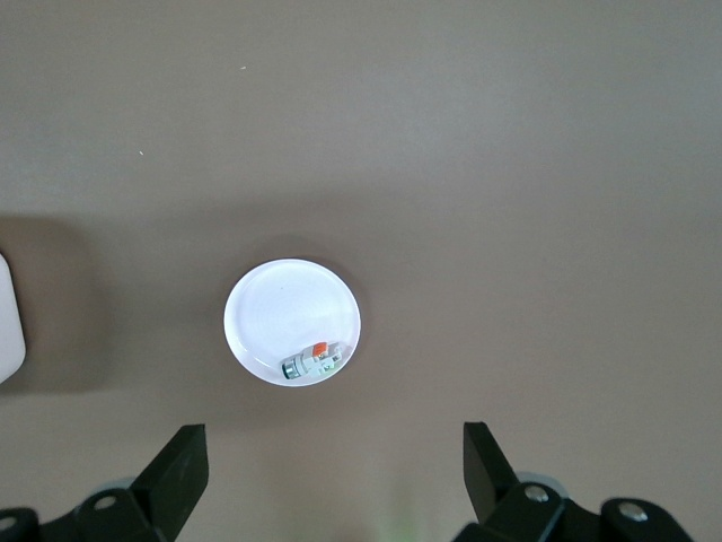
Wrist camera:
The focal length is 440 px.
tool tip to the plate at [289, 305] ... 447 mm.
